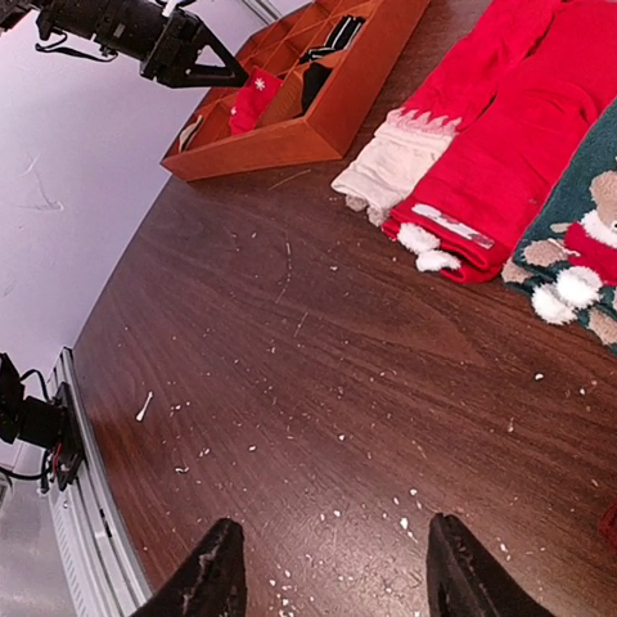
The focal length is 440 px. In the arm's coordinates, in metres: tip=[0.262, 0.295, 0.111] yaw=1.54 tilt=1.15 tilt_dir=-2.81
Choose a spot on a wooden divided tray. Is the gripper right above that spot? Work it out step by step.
Wooden divided tray: at (287, 138)
Where the gripper would land: (487, 542)
Offset right in the picture ≈ -0.094 m
Offset up in the picture ≈ 0.322 m
Picture right, in the arm's axes = (cos(yaw), sin(yaw)) = (cos(1.54), sin(1.54)) = (0.031, 1.000)
Picture up, in the arm's axes = (-sin(yaw), cos(yaw)) = (-1.000, 0.031)
Move = offset right * picture right + offset up * picture up = -0.094 * (0.031, 1.000) + 0.322 * (-1.000, 0.031) = (-0.325, -0.084) m
Target = tip + move = (0.262, 0.295) + (-0.325, -0.084) = (-0.063, 0.211) m
Length of the move = sqrt((-0.325)^2 + (-0.084)^2) = 0.336 m
Lined up (within 0.02 m)? 0.336 >= 0.02, so no
